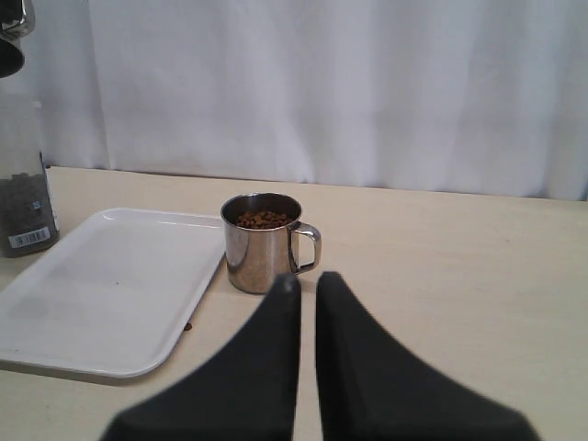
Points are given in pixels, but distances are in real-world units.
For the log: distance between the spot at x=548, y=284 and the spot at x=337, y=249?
As the crow flies, the spot at x=548, y=284 to the spot at x=337, y=249 is 23.2 cm.
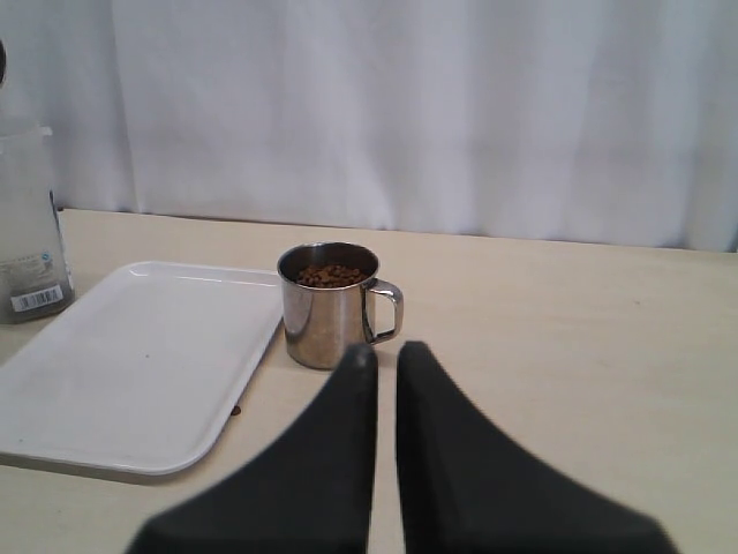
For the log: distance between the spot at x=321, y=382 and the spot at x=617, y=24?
As the crow flies, the spot at x=321, y=382 to the spot at x=617, y=24 is 46.3 cm.
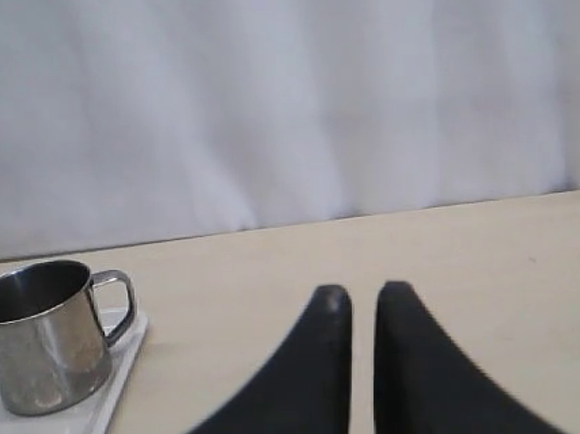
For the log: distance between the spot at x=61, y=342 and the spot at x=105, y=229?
As the crow flies, the spot at x=61, y=342 to the spot at x=105, y=229 is 26.8 cm.
